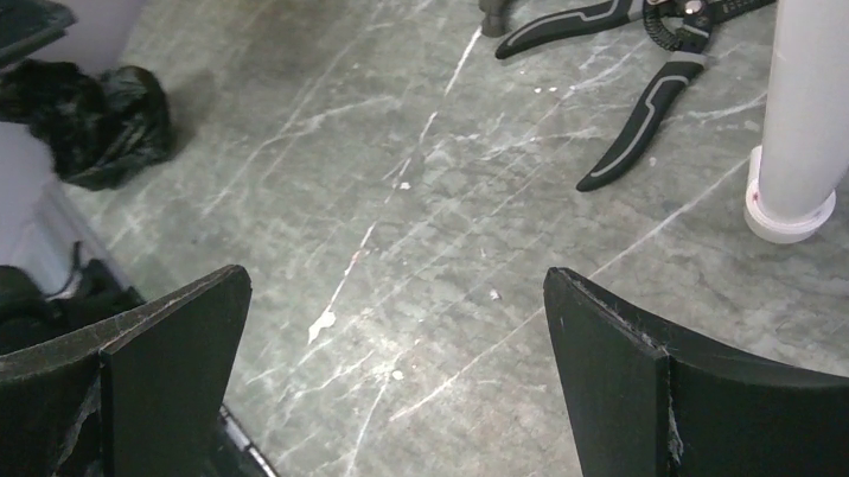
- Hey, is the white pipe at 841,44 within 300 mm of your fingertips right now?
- Yes
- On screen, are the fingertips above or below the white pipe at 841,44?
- Below
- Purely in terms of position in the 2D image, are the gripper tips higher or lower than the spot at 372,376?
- Higher
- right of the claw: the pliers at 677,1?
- Yes
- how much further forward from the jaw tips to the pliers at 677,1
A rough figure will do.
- 0.22 m
